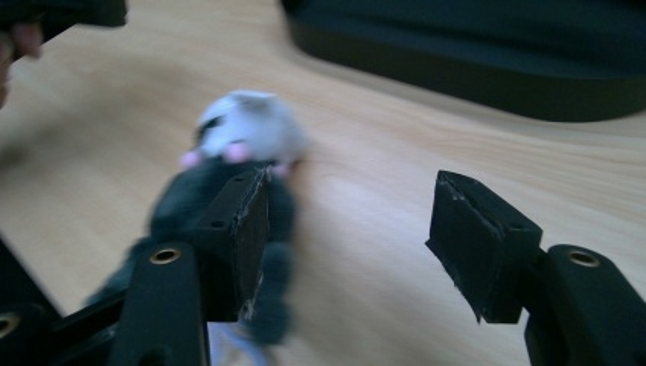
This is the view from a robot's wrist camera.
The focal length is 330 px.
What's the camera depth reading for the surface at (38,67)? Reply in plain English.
355 mm or so.
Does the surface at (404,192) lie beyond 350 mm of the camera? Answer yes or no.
No.
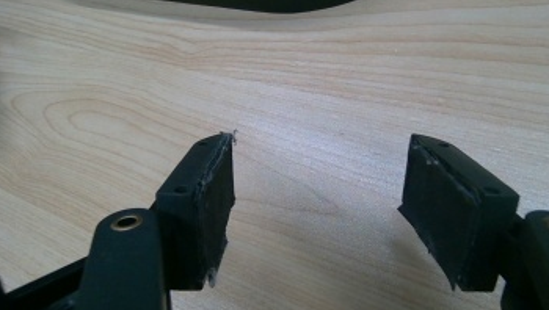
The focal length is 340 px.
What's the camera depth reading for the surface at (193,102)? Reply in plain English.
168 mm or so.
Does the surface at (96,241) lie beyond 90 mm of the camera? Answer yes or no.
No.
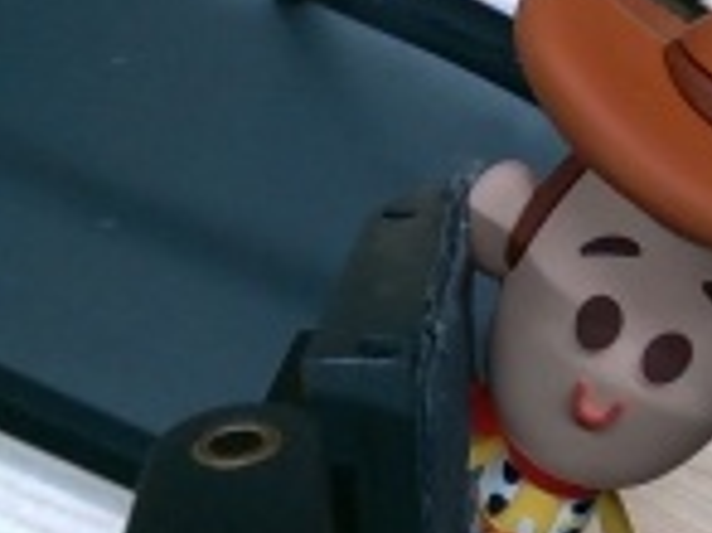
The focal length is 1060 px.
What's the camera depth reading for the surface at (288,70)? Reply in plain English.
318 mm or so.
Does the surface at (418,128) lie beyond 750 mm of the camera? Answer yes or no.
No.
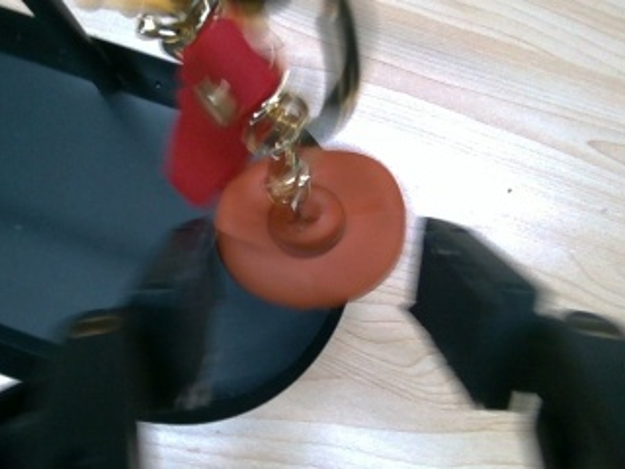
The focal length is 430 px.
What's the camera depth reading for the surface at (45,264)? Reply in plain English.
205 mm or so.
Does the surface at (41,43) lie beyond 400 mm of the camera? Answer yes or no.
No.
